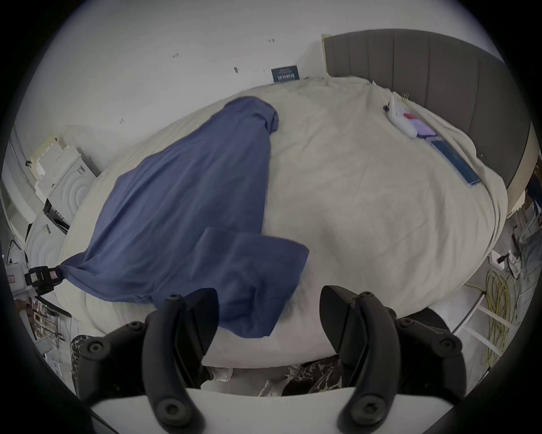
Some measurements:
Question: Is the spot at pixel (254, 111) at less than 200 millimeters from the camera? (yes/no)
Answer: no

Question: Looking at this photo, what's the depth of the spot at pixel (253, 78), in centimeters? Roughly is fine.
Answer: 80 centimeters

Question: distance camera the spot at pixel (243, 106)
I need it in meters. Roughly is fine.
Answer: 0.38 meters

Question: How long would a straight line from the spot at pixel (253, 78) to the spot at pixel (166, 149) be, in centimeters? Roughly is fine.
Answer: 83 centimeters

